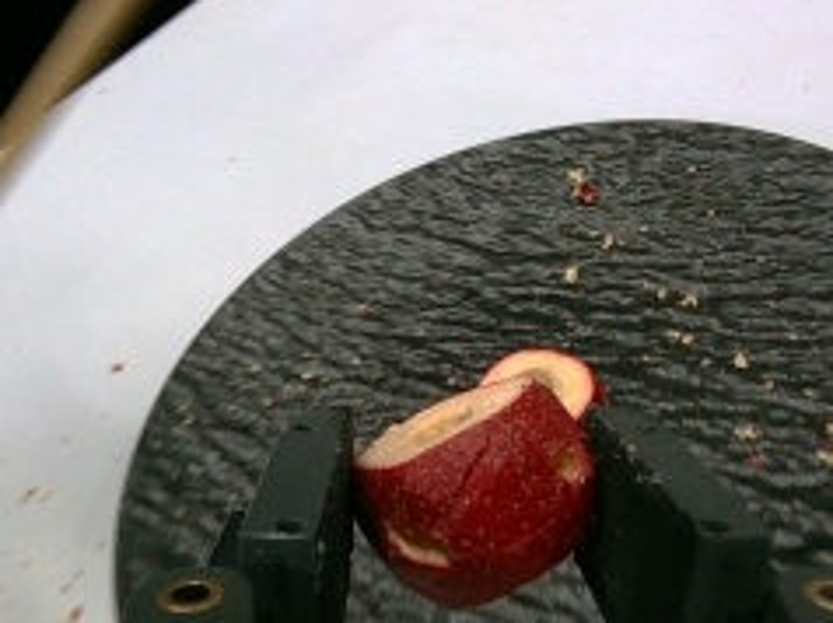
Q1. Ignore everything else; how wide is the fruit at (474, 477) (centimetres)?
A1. 3 cm

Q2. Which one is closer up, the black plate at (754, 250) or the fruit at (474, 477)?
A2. The fruit

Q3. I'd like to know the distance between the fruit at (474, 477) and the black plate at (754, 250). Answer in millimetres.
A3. 137 mm

